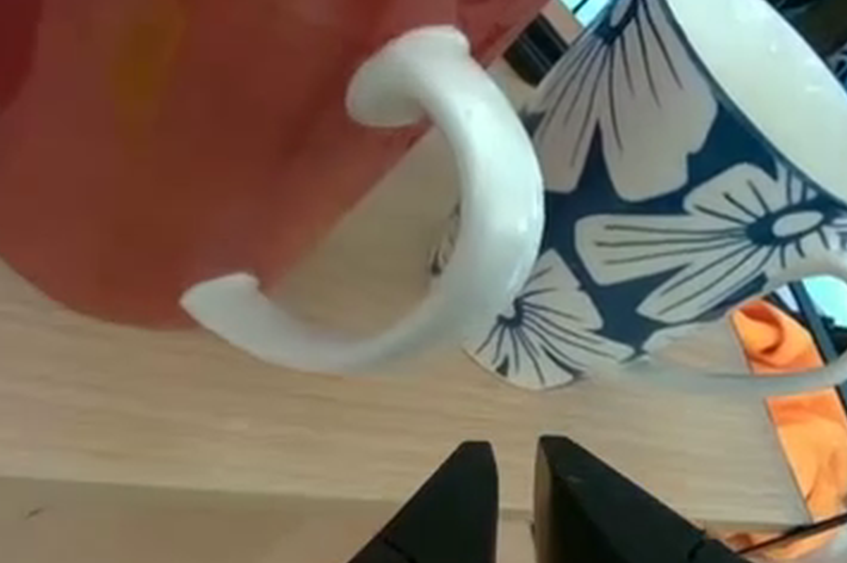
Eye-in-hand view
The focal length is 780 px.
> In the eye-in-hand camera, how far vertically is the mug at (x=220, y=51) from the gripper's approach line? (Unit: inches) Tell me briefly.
Estimate: 2.3 in up.
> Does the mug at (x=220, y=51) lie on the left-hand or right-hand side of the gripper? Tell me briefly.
From what I can see, left.
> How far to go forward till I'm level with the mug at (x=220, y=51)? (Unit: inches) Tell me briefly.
0.7 in forward.
